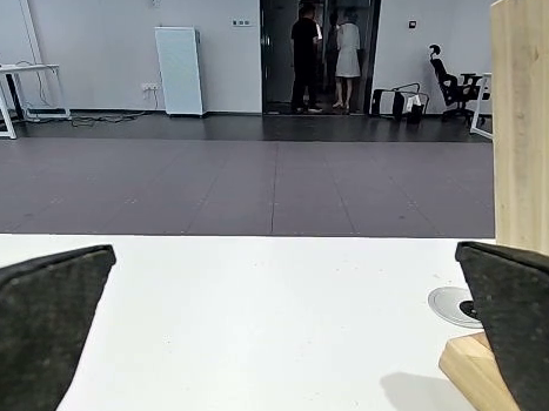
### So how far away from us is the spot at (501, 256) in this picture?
From the lens, the spot at (501, 256) is about 2.9 inches away.

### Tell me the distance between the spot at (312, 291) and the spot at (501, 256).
The direct distance between the spot at (312, 291) and the spot at (501, 256) works out to 11.4 inches.

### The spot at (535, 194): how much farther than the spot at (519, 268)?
Measured from the camera, the spot at (535, 194) sits behind the spot at (519, 268) by 4.8 inches.

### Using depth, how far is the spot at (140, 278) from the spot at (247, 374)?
Straight-line distance, the spot at (140, 278) to the spot at (247, 374): 7.2 inches.

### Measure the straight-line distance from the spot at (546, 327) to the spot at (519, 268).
The estimated distance from the spot at (519, 268) to the spot at (546, 327) is 0.5 inches.

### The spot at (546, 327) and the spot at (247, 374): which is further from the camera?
Between the spot at (546, 327) and the spot at (247, 374), the one lying at greater depth is the spot at (247, 374).

